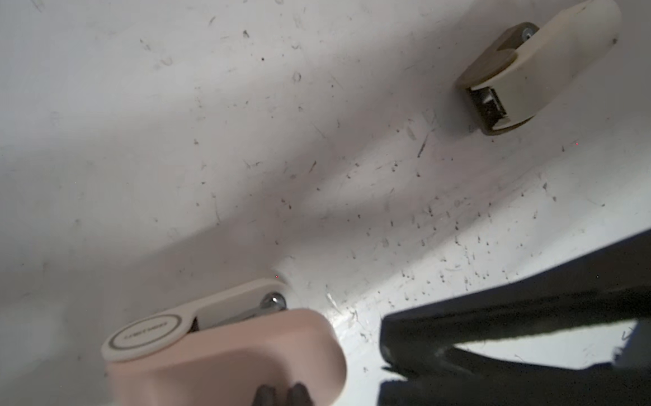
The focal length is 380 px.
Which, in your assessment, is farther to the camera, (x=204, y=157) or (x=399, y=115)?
(x=399, y=115)

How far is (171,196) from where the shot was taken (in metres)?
0.123

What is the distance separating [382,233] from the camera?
0.167m

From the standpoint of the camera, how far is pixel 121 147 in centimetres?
11.5

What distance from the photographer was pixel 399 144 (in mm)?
170

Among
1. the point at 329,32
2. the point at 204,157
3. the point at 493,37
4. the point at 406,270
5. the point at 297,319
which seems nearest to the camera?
the point at 297,319

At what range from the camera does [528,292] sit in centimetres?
9.3

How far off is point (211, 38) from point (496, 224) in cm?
15.8

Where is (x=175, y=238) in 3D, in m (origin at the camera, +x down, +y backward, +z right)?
(0.011, -0.124, -0.051)

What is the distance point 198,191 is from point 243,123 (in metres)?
0.028

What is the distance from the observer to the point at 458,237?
188mm

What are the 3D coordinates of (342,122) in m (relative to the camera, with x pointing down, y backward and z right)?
(-0.031, -0.155, 0.006)

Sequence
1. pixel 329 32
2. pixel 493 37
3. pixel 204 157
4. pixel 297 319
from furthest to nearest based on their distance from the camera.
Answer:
pixel 493 37
pixel 329 32
pixel 204 157
pixel 297 319

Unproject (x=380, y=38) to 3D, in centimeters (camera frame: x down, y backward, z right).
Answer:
(-6.6, -16.4, 2.2)

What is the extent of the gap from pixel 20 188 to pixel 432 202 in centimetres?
15.8

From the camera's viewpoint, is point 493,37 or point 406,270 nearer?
point 406,270

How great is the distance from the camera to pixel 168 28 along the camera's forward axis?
12.1 centimetres

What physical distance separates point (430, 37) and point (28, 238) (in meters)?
0.175

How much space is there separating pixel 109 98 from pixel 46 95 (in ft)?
0.058

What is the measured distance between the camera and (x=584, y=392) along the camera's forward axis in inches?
2.88

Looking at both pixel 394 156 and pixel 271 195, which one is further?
pixel 394 156

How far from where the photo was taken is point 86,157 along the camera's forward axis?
0.360 feet

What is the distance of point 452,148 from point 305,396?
13.3 cm
